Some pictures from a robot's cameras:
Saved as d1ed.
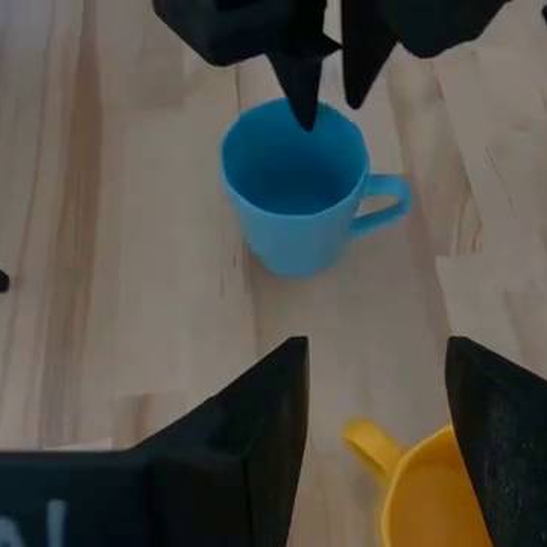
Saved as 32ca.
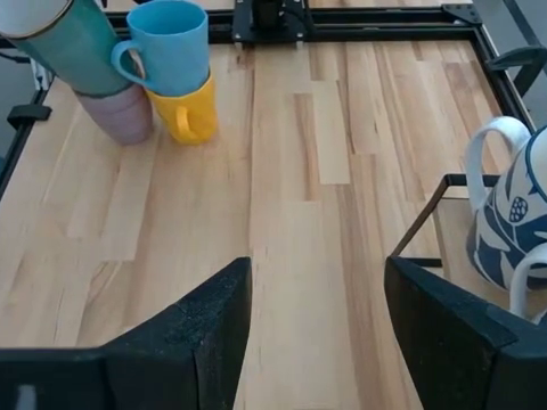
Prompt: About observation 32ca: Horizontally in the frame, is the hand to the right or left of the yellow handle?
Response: right

